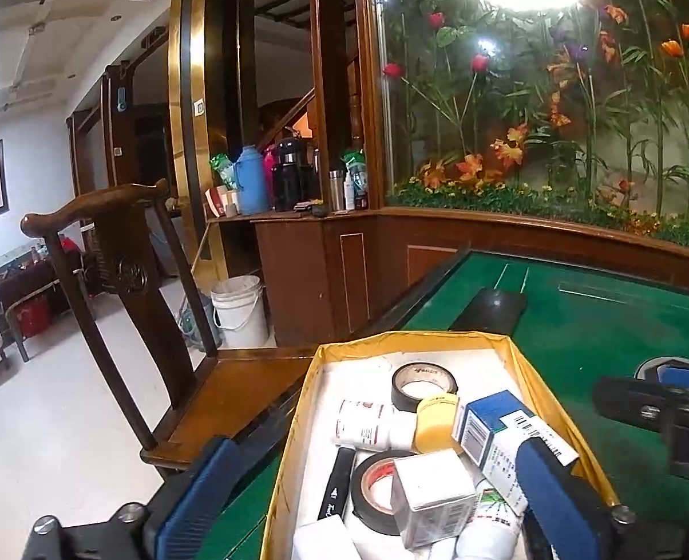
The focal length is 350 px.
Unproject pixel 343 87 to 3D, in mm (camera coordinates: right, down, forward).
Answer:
(-27, -973, 1577)

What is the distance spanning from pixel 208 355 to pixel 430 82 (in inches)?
53.17

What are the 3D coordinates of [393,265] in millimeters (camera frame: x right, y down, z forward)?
(221, -65, 1591)

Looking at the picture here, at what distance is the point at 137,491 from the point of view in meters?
1.029

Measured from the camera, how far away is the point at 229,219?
1816 millimetres

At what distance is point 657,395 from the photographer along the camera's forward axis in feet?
0.263

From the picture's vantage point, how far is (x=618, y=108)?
0.930 m

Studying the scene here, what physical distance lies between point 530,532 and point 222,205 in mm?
2035

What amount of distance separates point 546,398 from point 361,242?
1.394 m

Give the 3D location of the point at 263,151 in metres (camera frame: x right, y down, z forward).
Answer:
(-0.493, -0.786, 1.994)

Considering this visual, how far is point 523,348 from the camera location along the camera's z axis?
0.364 m

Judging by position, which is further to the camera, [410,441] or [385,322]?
[385,322]

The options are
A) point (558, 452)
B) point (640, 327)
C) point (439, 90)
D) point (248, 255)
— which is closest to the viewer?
point (558, 452)

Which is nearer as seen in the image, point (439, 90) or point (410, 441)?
point (410, 441)

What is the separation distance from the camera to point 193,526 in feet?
0.220

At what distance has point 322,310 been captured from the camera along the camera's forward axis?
169.3cm

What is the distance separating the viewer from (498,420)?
0.173 metres

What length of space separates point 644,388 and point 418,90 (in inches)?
61.03

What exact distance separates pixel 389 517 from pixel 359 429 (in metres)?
0.068

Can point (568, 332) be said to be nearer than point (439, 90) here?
Yes

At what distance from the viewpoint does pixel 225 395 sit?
76.5 centimetres

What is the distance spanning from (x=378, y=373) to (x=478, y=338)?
0.336ft

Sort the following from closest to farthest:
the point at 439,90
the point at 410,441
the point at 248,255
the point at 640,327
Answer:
1. the point at 410,441
2. the point at 640,327
3. the point at 439,90
4. the point at 248,255
